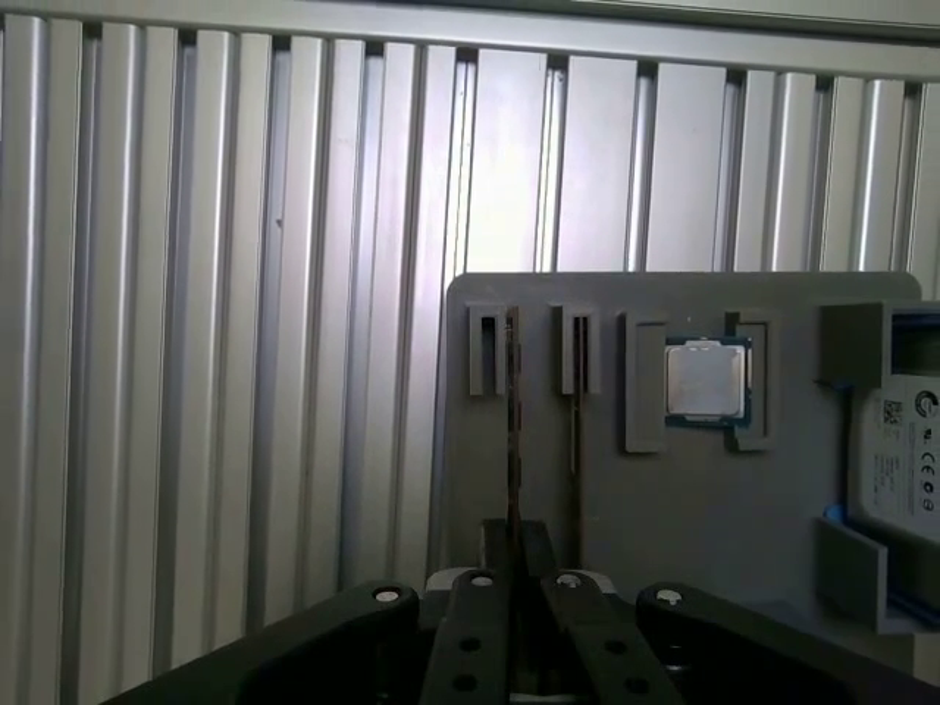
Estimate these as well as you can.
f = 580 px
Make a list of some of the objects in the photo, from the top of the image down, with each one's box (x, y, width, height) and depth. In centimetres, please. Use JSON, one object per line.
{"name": "gray plastic tray", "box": [441, 273, 478, 378], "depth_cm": 24.8}
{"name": "computer processor chip", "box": [665, 338, 86, 88], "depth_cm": 23.7}

